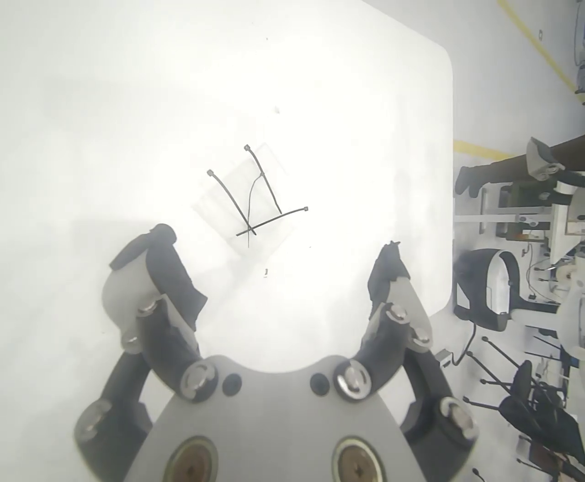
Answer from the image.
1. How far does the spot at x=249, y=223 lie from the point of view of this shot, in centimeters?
25.2 centimeters
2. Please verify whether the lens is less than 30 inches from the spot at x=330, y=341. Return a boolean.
True
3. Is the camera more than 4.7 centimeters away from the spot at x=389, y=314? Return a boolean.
True
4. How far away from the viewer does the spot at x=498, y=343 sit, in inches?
101.9 inches
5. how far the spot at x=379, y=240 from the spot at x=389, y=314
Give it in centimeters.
32.8 centimeters
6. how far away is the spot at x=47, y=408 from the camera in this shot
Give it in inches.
6.8 inches
